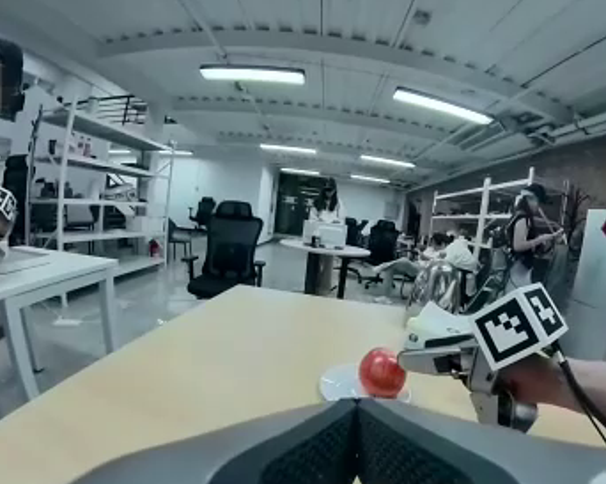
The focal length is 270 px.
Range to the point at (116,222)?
about 3.98 m
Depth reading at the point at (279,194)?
about 5.56 m
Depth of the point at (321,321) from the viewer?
about 0.70 m
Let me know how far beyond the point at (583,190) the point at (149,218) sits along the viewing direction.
about 1.57 m
